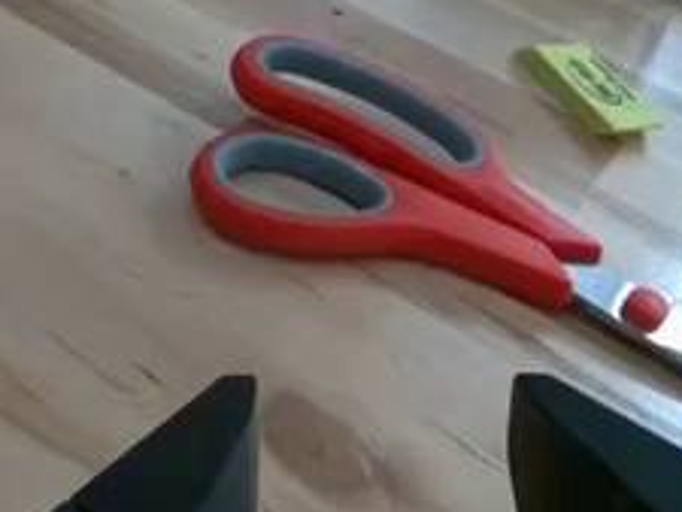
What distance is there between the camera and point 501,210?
235 mm

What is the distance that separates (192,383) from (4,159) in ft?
0.248

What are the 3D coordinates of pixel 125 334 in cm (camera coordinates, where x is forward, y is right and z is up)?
(19.2, -4.2, -1.5)

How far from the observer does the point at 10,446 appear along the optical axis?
0.549 feet

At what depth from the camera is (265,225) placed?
21.4 cm

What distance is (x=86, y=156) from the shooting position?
0.751ft

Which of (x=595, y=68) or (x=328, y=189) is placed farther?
(x=595, y=68)

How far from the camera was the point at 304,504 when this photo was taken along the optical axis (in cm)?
17.3

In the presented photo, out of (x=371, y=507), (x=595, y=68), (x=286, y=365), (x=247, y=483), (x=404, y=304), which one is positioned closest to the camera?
(x=247, y=483)

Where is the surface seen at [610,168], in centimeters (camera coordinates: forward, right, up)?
(27.7, 7.5, 2.5)

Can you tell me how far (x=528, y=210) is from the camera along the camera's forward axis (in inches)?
9.29

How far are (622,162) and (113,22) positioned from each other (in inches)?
5.86

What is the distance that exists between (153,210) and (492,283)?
0.260 feet

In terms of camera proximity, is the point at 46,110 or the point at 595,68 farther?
the point at 595,68

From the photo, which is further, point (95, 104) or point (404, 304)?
point (95, 104)

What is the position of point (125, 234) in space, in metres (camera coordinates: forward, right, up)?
(0.212, -0.047, 0.005)

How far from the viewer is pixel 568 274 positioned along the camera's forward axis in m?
0.224

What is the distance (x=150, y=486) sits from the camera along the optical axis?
0.247ft

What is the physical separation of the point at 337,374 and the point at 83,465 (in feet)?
0.177

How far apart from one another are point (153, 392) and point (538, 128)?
15.0 cm

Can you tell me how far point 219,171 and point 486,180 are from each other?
64mm

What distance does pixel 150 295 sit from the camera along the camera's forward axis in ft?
0.659

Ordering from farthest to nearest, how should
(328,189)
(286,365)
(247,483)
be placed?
(328,189), (286,365), (247,483)
